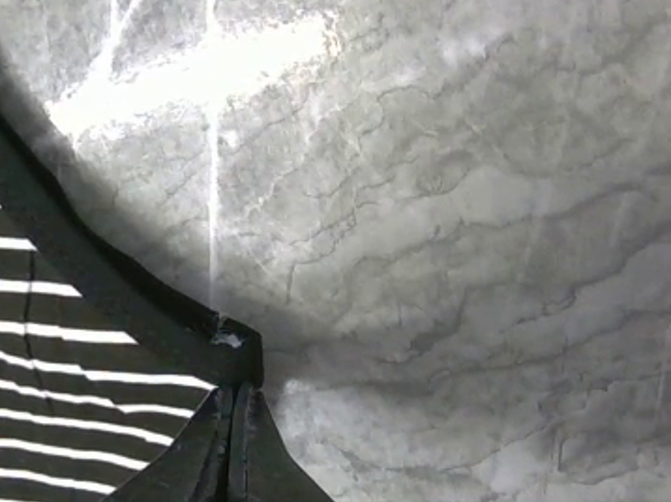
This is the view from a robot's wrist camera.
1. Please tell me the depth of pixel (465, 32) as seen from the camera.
13.3 cm
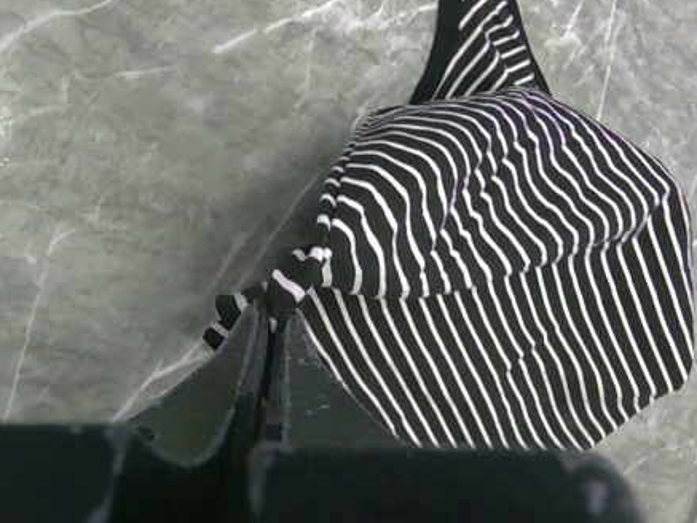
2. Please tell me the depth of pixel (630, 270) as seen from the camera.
30.6 cm
